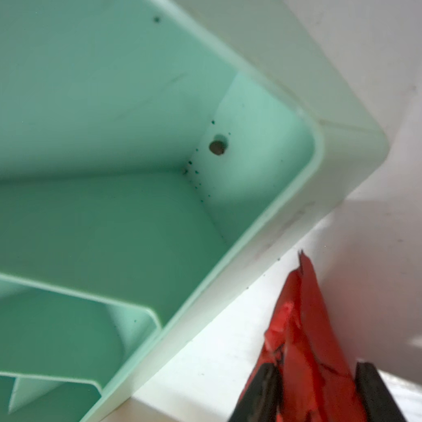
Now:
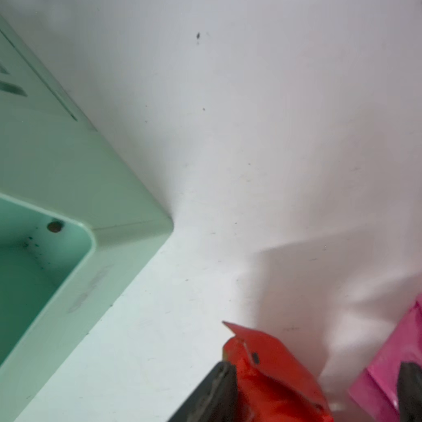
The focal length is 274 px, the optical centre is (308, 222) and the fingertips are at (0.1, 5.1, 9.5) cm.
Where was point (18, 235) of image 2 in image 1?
[182, 156]
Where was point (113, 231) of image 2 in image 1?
[336, 134]
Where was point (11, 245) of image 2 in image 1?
[173, 168]
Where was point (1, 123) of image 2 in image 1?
out of view
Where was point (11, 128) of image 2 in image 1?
out of view
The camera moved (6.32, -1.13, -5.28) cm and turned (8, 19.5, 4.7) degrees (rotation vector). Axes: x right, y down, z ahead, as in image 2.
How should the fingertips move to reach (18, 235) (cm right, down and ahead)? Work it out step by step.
Same point in image 1: (182, 156)
Lens distortion: small, but non-square pixels can throw off triangulation
Estimated depth ≈ 14.1 cm
Right of the camera = (x − centre x) × depth ÷ focal length = (18 − 308) × 14.1 ÷ 274 = -14.9 cm
Down from the camera = (y − centre y) × depth ÷ focal length = (235 − 222) × 14.1 ÷ 274 = 0.7 cm
Offset = (right, down, depth) − fingertips = (-14.9, 0.7, 14.1) − (0.1, 5.1, 9.5) = (-15.0, -4.4, 4.6) cm
Would the fingertips close on that exact spot? no
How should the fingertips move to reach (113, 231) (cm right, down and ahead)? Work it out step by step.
Same point in image 1: (336, 134)
Lens distortion: small
With the camera's turn undone = (336, 134) rotated by (-8, -19.5, -4.7) degrees = (236, 175)
Shift in x = 236 − 113 = 123 px
Pixels from centre = 236 − 308 = -72 px
Depth = (focal length × move right − pixels from centre × move ahead) ÷ shift = (274 × 6.32 − (-72) × (-5.28)) ÷ 123 = (1731.68 − 380.16) ÷ 123 = 1351.52 ÷ 123 = 11.0 cm
Right of the camera = (x − centre x) × depth ÷ focal length = (113 − 308) × 11.0 ÷ 274 = -7.8 cm
Down from the camera = (y − centre y) × depth ÷ focal length = (231 − 222) × 11.0 ÷ 274 = 0.4 cm
Offset = (right, down, depth) − fingertips = (-7.8, 0.4, 11.0) − (0.1, 5.1, 9.5) = (-7.9, -4.7, 1.5) cm
Would the fingertips close on that exact spot? no
